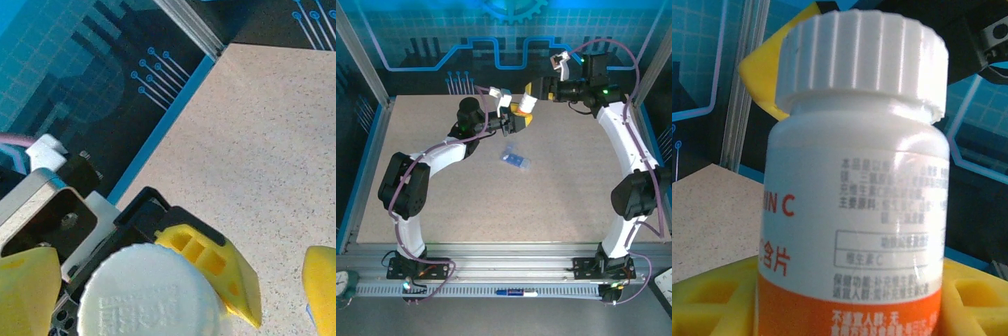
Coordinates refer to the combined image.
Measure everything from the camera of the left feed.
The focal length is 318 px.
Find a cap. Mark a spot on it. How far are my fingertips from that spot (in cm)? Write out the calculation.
Where the fingertips would meet: pixel (181, 262), depth ~ 9.3 cm
Cap: pixel (146, 299), depth ~ 9.5 cm
Forward = object depth - fingertip depth = 9.5 - 9.3 = 0.2 cm
Right of the fingertips ~ -1.0 cm
Down from the fingertips ~ 1.2 cm
Distance = sqrt(forward**2 + right**2 + down**2) = sqrt(0.2**2 + (-1.0)**2 + 1.2**2) = 1.6 cm
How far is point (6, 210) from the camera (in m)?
0.14
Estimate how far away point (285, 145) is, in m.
0.53
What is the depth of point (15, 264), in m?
0.08
